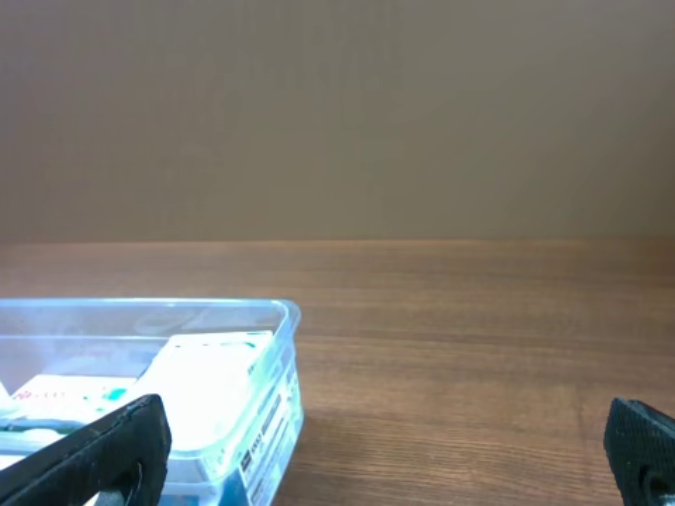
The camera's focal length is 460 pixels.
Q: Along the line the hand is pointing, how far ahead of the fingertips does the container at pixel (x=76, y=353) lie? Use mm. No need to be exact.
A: Ignoring sideways offset, the container is ahead of the fingertips along the approach axis by 228 mm.
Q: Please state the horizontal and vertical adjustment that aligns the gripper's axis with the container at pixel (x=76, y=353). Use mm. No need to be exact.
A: In the gripper's frame, pointing the fingers straight at the container at pixel (x=76, y=353) calls for a shift of 266 mm left and 159 mm down.
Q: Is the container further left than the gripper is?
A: yes
